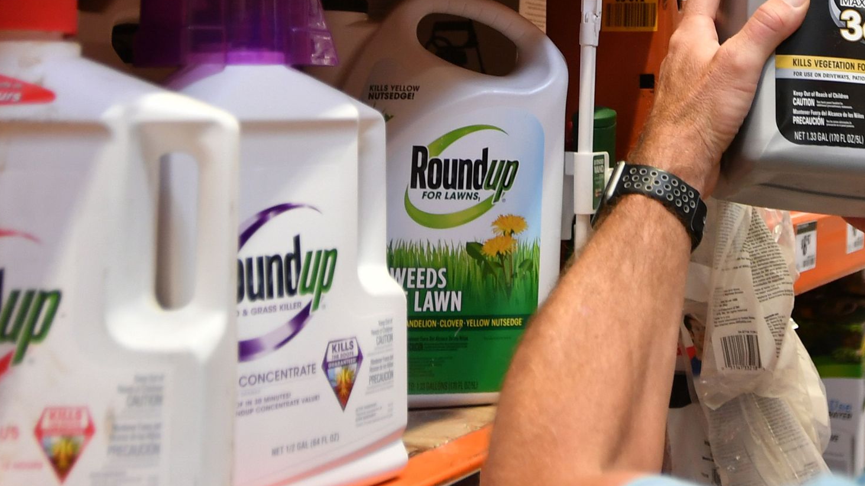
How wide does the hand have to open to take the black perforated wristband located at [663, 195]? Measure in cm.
Around 1.9 cm across.
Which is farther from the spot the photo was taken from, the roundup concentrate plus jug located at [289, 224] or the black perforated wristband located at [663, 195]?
It's the black perforated wristband.
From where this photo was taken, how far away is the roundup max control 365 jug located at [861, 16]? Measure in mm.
I'd say 902 mm.
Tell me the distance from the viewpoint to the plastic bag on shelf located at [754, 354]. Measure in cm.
It's about 110.1 cm away.
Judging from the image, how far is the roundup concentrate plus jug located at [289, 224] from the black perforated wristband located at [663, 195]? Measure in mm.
Roughly 258 mm in a straight line.
